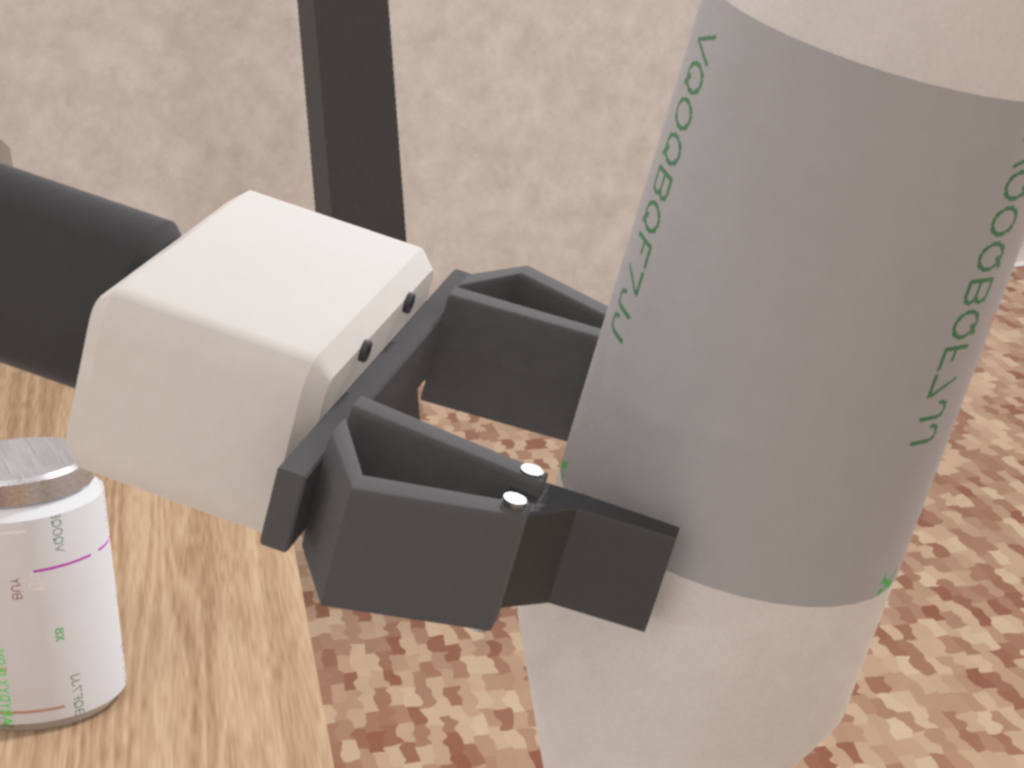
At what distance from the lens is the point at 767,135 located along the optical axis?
413 mm

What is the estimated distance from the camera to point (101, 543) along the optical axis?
1124 mm

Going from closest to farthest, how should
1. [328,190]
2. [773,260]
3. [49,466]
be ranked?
[773,260] → [49,466] → [328,190]

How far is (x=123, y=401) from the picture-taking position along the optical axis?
45.1 cm

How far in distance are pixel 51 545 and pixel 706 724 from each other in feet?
2.284

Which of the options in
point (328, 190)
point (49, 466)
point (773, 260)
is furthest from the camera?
point (328, 190)

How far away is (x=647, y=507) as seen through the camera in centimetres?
44.4

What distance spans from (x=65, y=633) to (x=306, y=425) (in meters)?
0.699

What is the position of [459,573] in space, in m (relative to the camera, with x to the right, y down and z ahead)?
(-0.010, 0.036, 0.423)

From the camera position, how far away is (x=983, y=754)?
3002 millimetres

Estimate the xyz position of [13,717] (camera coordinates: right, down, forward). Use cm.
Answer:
(-25.2, 16.9, 111.5)

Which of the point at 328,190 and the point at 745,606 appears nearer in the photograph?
the point at 745,606

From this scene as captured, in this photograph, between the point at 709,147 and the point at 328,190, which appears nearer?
the point at 709,147

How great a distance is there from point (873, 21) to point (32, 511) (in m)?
0.768

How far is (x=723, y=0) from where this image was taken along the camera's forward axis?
0.420 m

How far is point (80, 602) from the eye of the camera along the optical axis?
3.651 feet

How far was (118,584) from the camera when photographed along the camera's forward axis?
132.4cm

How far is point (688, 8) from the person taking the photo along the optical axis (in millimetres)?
5230

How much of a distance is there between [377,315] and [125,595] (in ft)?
2.827

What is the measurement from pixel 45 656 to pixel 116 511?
0.357 metres

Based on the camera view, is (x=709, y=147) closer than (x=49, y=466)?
Yes

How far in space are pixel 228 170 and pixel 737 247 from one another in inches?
174.74

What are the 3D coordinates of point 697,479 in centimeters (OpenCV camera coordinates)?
(3.7, 1.9, 43.6)
